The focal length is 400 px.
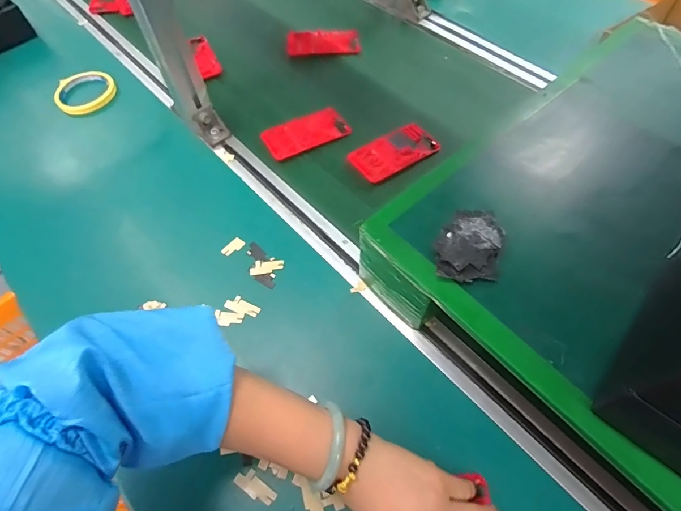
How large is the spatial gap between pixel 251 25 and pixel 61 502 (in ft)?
2.382

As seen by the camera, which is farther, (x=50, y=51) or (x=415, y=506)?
(x=50, y=51)

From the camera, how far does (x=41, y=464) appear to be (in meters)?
0.213

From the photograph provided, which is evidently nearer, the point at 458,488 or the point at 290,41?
the point at 458,488

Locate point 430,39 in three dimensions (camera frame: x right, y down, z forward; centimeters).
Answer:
(15.7, -37.8, 70.4)

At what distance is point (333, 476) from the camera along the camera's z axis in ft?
0.991

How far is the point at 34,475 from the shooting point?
0.209 meters

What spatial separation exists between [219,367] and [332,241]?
0.239 m

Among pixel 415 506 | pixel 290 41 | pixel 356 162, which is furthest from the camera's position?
pixel 290 41

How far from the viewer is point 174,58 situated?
0.504 m

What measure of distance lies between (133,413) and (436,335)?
29.7cm

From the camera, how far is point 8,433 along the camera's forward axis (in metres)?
0.216

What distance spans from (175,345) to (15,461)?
105 millimetres

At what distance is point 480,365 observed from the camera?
16.47 inches

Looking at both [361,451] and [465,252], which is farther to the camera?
[465,252]

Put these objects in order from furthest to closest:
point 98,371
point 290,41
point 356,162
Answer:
point 290,41 > point 356,162 > point 98,371

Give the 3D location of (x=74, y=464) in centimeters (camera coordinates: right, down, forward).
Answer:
(-15.2, 11.9, 22.7)

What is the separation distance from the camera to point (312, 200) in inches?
21.69

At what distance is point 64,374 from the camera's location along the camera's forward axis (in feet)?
0.765

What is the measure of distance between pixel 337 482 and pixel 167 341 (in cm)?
16.7

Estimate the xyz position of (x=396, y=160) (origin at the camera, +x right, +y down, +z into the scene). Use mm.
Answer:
(79, -134, 563)

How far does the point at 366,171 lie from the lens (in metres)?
0.545

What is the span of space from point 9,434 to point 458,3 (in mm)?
990
